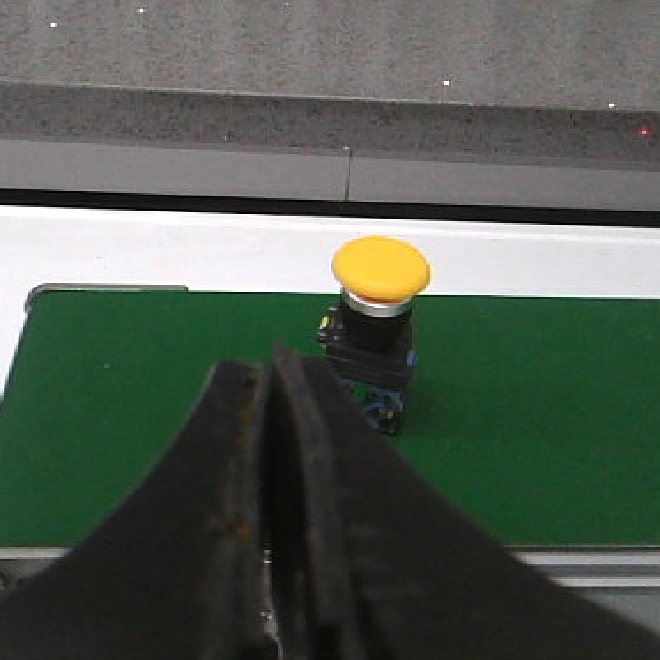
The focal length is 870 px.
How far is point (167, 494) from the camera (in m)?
0.081
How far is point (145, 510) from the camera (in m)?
0.078
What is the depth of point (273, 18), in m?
0.707
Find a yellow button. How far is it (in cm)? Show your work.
Pixel: (376, 266)
Endpoints: (333, 268), (429, 268)
Size in the image = 429 - 333 = 96 px
Physical size ≈ 3.6 cm
Depth = focal length × physical size / size in the image = 870 × 3.6 / 96 = 32.6 cm
